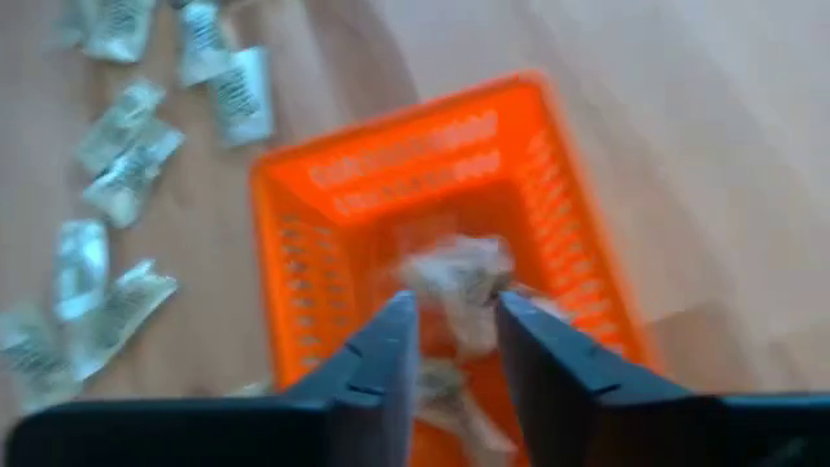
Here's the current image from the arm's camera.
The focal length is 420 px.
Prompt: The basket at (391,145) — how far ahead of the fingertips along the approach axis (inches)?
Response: 3 inches along the approach axis.

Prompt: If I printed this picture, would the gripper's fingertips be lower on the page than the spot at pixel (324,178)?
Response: Yes.

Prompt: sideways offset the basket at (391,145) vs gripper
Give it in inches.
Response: 1 inch to the left, approximately.

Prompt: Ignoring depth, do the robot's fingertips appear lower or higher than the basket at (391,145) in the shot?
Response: In the shot, the robot's fingertips appear lower than the basket at (391,145).

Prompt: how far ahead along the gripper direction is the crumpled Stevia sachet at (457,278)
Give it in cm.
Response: 6 centimeters more.

